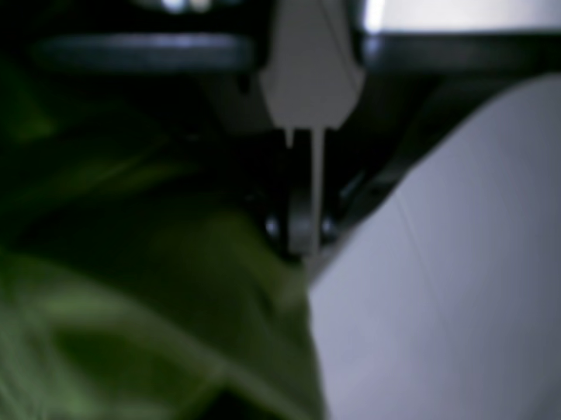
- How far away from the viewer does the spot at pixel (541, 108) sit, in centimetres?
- 25.2 cm
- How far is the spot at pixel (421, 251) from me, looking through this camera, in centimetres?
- 22.4 cm
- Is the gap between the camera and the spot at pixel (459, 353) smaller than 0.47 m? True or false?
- True
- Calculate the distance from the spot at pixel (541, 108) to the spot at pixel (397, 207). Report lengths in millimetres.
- 172 mm
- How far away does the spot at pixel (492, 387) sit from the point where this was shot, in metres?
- 0.274 m
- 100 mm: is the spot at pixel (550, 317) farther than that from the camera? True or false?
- True
